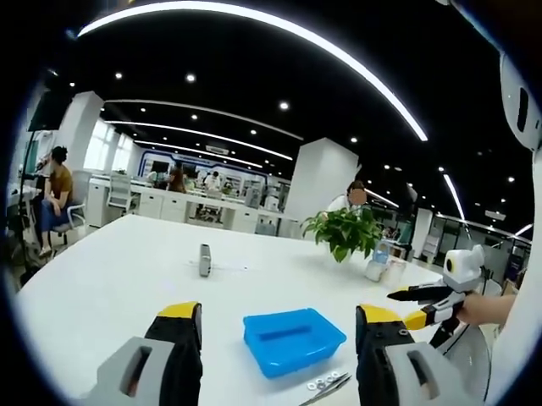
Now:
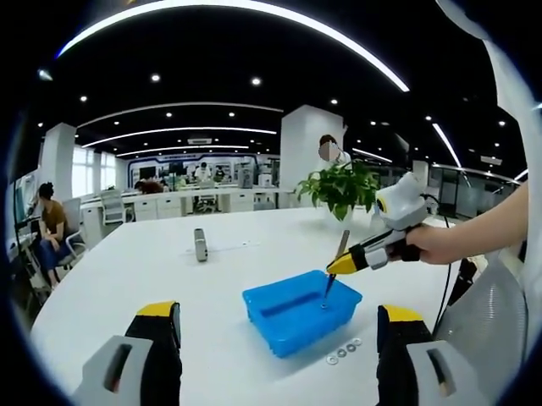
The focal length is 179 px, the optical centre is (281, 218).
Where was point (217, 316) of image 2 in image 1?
[215, 332]
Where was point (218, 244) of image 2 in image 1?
[221, 262]
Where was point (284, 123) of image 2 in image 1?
[301, 151]
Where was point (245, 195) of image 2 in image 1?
[249, 214]
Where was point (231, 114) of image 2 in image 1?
[253, 132]
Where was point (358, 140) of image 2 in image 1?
[369, 181]
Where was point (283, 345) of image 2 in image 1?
[274, 368]
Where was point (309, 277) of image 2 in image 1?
[304, 314]
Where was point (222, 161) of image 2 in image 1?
[233, 174]
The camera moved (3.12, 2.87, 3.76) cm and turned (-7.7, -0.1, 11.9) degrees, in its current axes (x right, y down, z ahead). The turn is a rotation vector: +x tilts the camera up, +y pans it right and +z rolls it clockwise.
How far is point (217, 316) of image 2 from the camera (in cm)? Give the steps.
Same point in image 1: (215, 332)
Lens distortion: too large to triangulate
Depth ≈ 26.7 cm
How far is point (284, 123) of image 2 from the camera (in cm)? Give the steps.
Same point in image 1: (301, 151)
Lens distortion: too large to triangulate
Depth ≈ 345.0 cm
